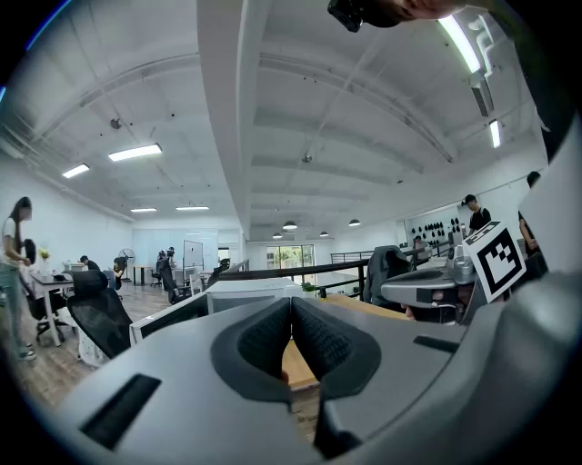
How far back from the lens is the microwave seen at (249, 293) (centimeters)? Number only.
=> 62.8
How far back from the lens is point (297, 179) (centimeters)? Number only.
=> 522.3
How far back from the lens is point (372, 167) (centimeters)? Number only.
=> 455.0
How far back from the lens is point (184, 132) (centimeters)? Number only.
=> 234.4
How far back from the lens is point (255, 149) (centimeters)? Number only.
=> 350.0
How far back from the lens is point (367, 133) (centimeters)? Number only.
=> 294.2
